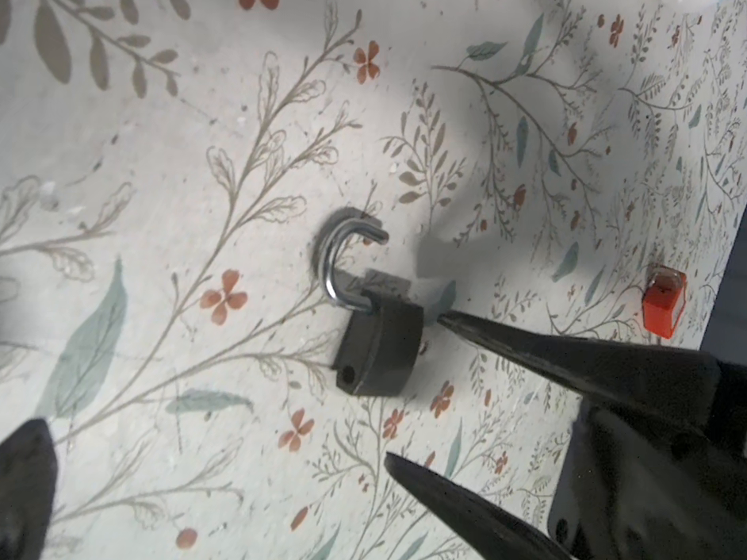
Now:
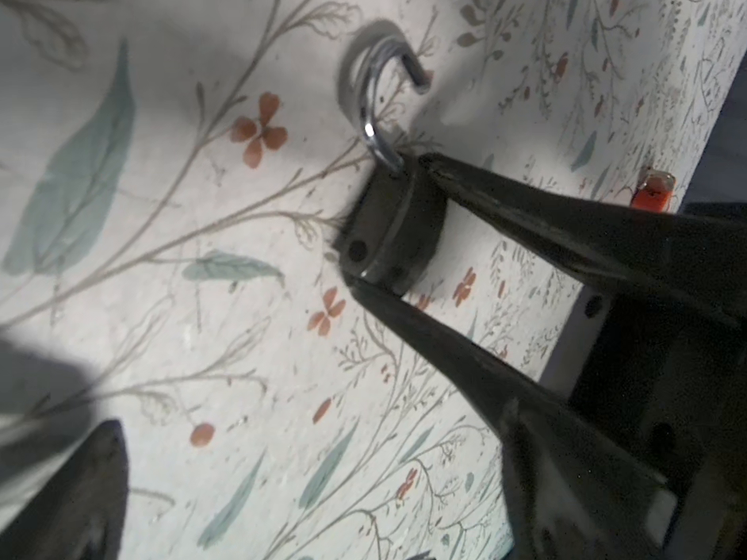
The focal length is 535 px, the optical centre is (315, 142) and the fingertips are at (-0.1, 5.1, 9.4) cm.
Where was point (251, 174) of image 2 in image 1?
[219, 329]
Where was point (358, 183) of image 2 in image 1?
[319, 322]
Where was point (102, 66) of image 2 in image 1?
[104, 275]
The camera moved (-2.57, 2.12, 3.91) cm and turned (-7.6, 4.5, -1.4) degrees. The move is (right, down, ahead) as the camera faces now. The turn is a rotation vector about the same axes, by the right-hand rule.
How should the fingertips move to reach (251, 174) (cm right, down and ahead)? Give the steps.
In image 1: (219, 329)
Lens distortion: small, but non-square pixels can throw off triangulation
Estimated depth ≈ 10.8 cm
Right of the camera = (x − centre x) × depth / focal length = (251 − 315) × 10.8 / 535 = -1.3 cm
Down from the camera = (y − centre y) × depth / focal length = (174 − 142) × 10.8 / 535 = 0.6 cm
From the fingertips = (right, down, depth) − fingertips = (-1.3, 0.6, 10.8) − (-0.1, 5.1, 9.4) = (-1.2, -4.5, 1.4) cm
Would the fingertips close on that exact spot? no
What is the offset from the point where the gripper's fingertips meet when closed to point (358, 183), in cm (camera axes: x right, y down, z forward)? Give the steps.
In image 1: (319, 322)
Lens distortion: small
With the camera's turn undone = (319, 322) rotated by (7.6, -4.5, 1.4) degrees = (274, 246)
Parallax in x = 274 − 358 = -84 px
Pixels from centre = 274 − 315 = -41 px
Depth = (focal length × move right − pixels from centre × move ahead) / parallax = (535 × (-2.57) − (-41) × 3.91) / (-84) = (-1374.95 − (-160.31)) / (-84) = -1214.64 / (-84) = 14.5 cm
Right of the camera = (x − centre x) × depth / focal length = (358 − 315) × 14.5 / 535 = 1.2 cm
Down from the camera = (y − centre y) × depth / focal length = (183 − 142) × 14.5 / 535 = 1.1 cm
From the fingertips = (right, down, depth) − fingertips = (1.2, 1.1, 14.5) − (-0.1, 5.1, 9.4) = (1.3, -4.0, 5.1) cm
Would the fingertips close on that exact spot? no
